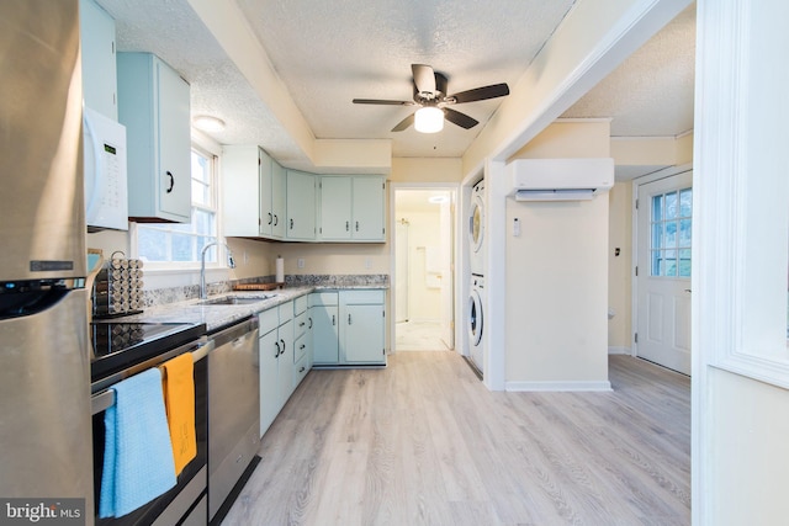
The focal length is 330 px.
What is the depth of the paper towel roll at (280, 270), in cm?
368.8
